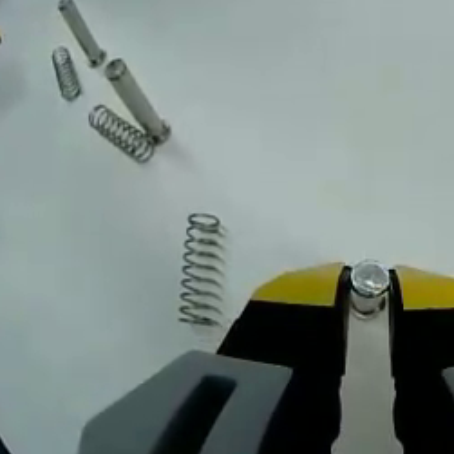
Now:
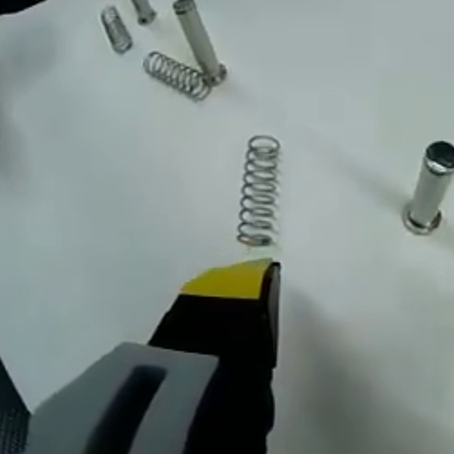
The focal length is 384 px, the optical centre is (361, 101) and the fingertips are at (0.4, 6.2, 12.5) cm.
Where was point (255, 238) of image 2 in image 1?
[197, 317]
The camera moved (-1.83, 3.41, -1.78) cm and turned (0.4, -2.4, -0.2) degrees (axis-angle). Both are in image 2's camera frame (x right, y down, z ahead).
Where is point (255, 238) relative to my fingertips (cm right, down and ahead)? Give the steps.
In image 1: (197, 317)
Lens distortion: too large to triangulate
Depth by eye ≈ 16.0 cm
Right of the camera ≈ -4.8 cm
Down from the camera ≈ 6.2 cm
Offset = (right, down, depth) − fingertips = (-4.8, 6.2, 16.0) − (0.4, 6.2, 12.5) = (-5.2, 0.0, 3.5) cm
Would closing now pinch that exact spot? no
